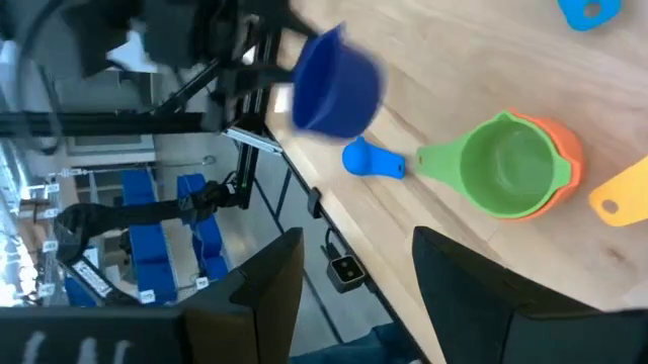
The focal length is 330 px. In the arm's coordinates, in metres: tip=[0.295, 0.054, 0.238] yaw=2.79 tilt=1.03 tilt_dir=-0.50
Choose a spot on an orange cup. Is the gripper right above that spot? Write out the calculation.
Orange cup: pixel (567, 152)
Where the gripper would land: (613, 175)
Gap right in the picture ~ -0.023 m
Gap up in the picture ~ 0.014 m
Picture right, in the arm's axes = (cos(yaw), sin(yaw)) = (cos(2.79), sin(2.79)) = (-0.939, 0.344)
Picture up, in the arm's axes = (-sin(yaw), cos(yaw)) = (-0.344, -0.939)
Move = gap right * picture right + gap up * picture up = -0.023 * (-0.939, 0.344) + 0.014 * (-0.344, -0.939) = (0.017, -0.021) m
Target = tip + move = (0.295, 0.054) + (0.017, -0.021) = (0.312, 0.033) m
Distance to move = sqrt(0.017**2 + (-0.021)**2) = 0.027 m
Lined up (within 0.02 m)? 0.027 >= 0.02, so no
